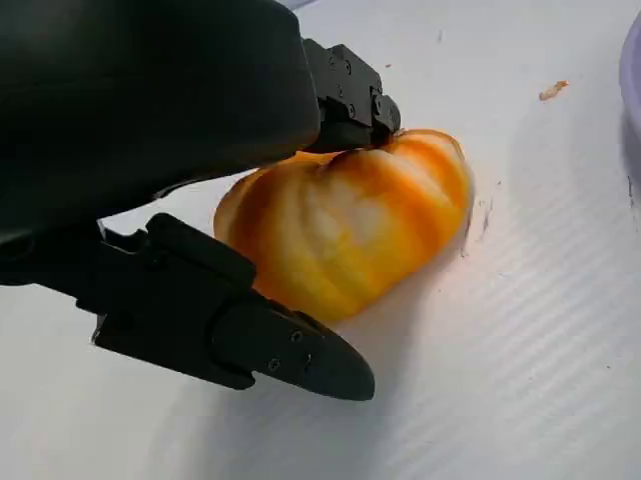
- Estimate the camera's range to the orange-and-white pumpkin-shaped bread roll at (x=346, y=235). A rough figure will do.
- I'd say 13 centimetres.
- Which is further into the scene, point (x=366, y=187) or point (x=531, y=408)?
- Point (x=366, y=187) is deeper.
- What depth would a depth sensor at the camera report for point (x=264, y=65)? A rough figure will do.
- Roughly 7 centimetres from the viewpoint.
- Depth reading at point (x=190, y=460)? A rough figure will do.
- Estimated at 15 centimetres.
- For my depth test, please say which of point (x=271, y=79) and point (x=476, y=373) is the farther object.
- It's point (x=476, y=373).
